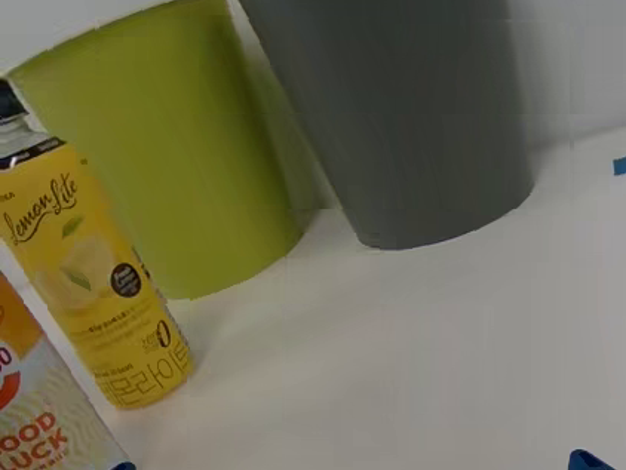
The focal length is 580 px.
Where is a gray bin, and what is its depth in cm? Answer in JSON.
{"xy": [393, 31], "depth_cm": 37.0}
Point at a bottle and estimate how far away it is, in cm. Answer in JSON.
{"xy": [63, 230], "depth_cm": 32.6}
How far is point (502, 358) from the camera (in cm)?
28.5
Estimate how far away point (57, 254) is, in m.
0.328
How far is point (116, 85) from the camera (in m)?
0.442
